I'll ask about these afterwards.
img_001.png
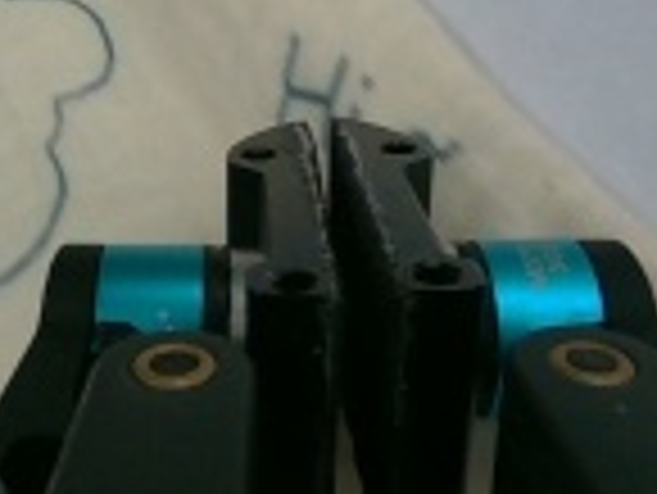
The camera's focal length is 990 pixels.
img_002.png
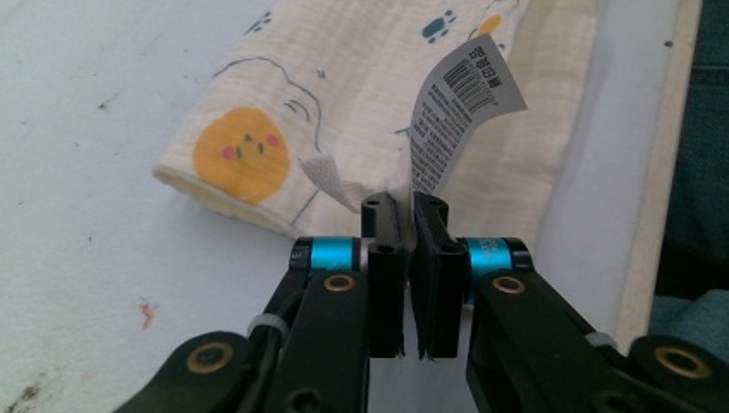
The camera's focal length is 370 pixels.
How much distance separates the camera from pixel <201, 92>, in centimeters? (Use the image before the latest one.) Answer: about 12.7 cm
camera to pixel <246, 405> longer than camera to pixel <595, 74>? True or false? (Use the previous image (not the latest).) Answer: false
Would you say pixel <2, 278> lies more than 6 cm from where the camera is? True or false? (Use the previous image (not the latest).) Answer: true
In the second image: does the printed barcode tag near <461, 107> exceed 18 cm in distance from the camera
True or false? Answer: false
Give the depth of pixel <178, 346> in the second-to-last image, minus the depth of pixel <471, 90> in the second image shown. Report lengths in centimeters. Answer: -3.4 cm
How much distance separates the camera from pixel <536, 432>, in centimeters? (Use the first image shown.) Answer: about 6.9 cm
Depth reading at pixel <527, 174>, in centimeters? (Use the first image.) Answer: about 11.1 cm
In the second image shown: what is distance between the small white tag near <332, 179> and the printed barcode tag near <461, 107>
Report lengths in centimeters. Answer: about 4.5 cm
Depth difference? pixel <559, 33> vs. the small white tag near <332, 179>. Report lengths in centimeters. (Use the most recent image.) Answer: about 3.6 cm
